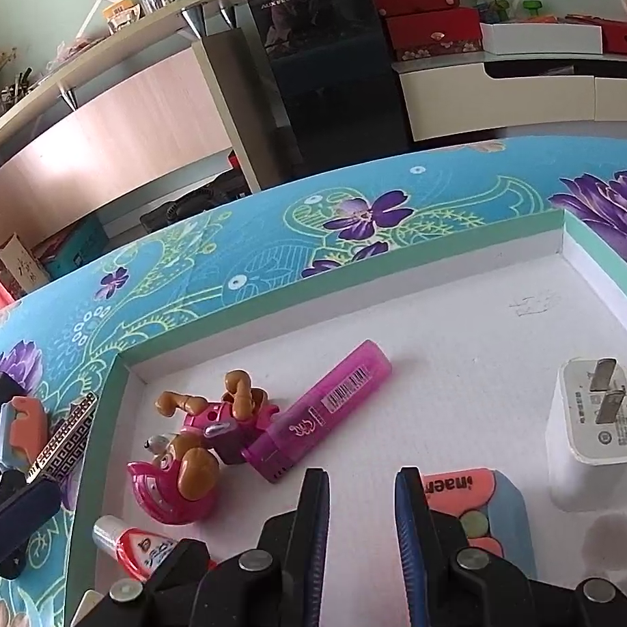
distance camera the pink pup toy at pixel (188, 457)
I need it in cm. 16.0cm or so.
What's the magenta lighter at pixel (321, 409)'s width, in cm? I'd say 2.0cm.
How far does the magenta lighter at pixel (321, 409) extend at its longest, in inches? Roughly 3.1in at its longest.
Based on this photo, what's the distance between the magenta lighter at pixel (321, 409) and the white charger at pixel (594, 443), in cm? Around 11.5cm, point to point.
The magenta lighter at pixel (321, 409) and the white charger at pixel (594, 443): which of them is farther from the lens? The magenta lighter lies farther out.
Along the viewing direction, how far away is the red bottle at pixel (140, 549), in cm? 15.2cm from the camera.
